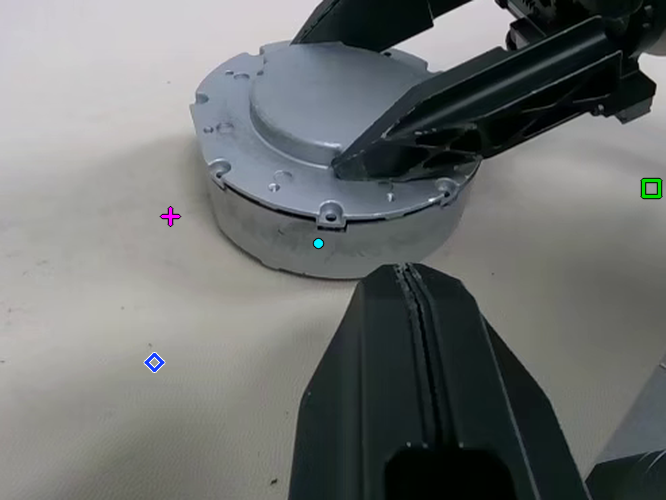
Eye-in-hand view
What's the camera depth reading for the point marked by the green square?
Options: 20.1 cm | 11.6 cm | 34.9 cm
20.1 cm
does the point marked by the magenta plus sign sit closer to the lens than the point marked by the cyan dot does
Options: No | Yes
No
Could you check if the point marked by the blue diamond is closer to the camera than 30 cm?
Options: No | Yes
Yes
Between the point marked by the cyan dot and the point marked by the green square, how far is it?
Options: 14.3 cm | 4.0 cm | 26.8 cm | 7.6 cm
14.3 cm
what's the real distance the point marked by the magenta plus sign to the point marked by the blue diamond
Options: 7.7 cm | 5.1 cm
5.1 cm
